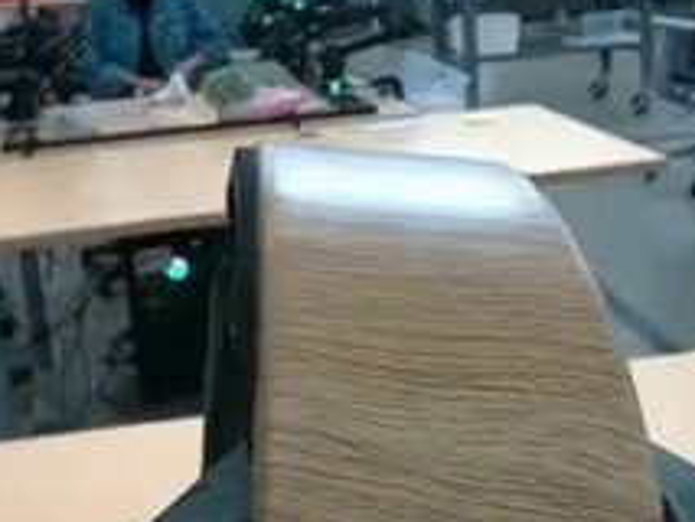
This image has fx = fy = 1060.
**Question:** The surface at (x=158, y=383) closer than 2.1 metres to the lens? Answer in JSON.
**Answer:** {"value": false}

**Question:** From this vantage point, how far off is the surface at (x=132, y=435) in metres? Answer in JSON.
**Answer:** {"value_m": 1.18}

**Question:** How far away from the viewer does the surface at (x=298, y=50) sit in metres? Answer in JSON.
**Answer:** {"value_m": 3.39}

**Question:** Guess how far the surface at (x=135, y=464) is from the lens. Report lengths in metres. Answer in JSON.
**Answer:** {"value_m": 1.11}

**Question:** What's the camera's distance to the surface at (x=275, y=24) in metres? Answer in JSON.
**Answer:** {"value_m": 3.48}

**Question:** Distance of the surface at (x=278, y=207) from the lens in metres? Answer in JSON.
**Answer:** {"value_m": 0.11}

**Question:** I need to know: is the surface at (x=200, y=305) over 6.7 metres from the camera? Answer in JSON.
**Answer:** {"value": false}

